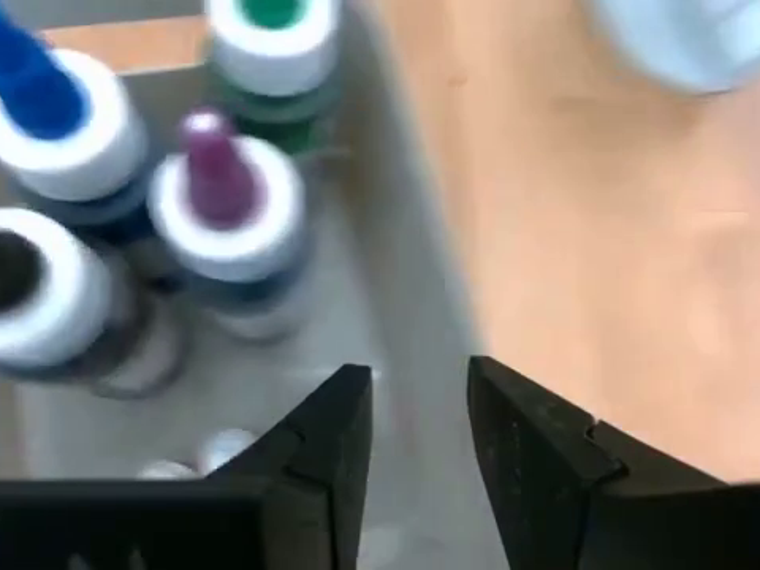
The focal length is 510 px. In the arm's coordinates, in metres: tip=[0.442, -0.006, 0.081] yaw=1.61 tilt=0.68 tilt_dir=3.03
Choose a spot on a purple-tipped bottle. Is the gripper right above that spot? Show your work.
Purple-tipped bottle: at (219, 206)
Where the gripper would land: (373, 407)
Offset right in the picture: about -0.041 m
Offset up in the picture: about 0.028 m
Picture right, in the arm's axes = (cos(yaw), sin(yaw)) = (cos(1.61), sin(1.61)) = (-0.039, 0.999)
Picture up, in the arm's axes = (-sin(yaw), cos(yaw)) = (-0.999, -0.039)
Move = offset right * picture right + offset up * picture up = -0.041 * (-0.039, 0.999) + 0.028 * (-0.999, -0.039) = (-0.026, -0.042) m
Goal = tip + move = (0.442, -0.006) + (-0.026, -0.042) = (0.416, -0.048) m
Length of the move = sqrt((-0.026)^2 + (-0.042)^2) = 0.049 m
Lined up (within 0.02 m)? 0.049 >= 0.02, so no
